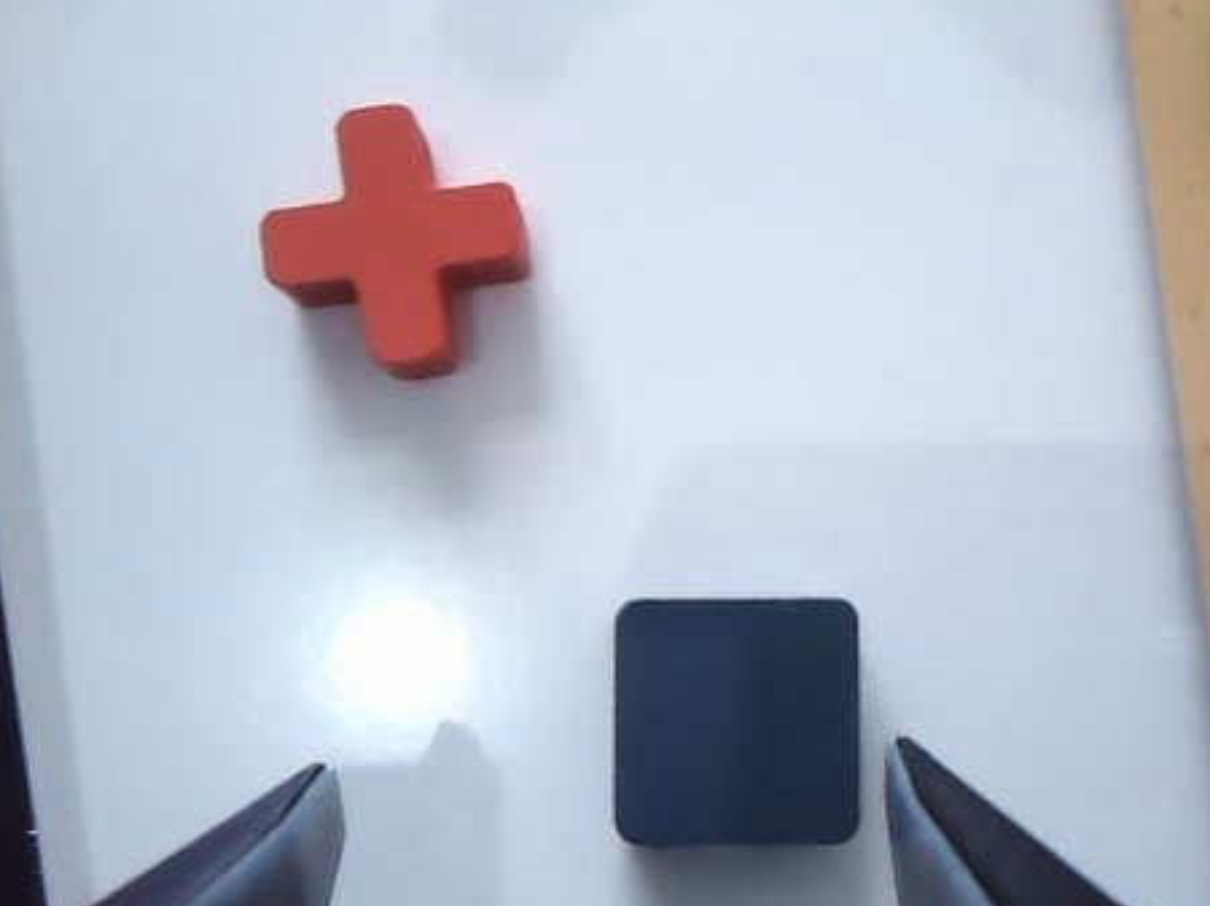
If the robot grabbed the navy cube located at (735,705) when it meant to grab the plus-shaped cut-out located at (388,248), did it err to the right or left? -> right
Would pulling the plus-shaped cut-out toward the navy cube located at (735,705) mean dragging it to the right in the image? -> yes
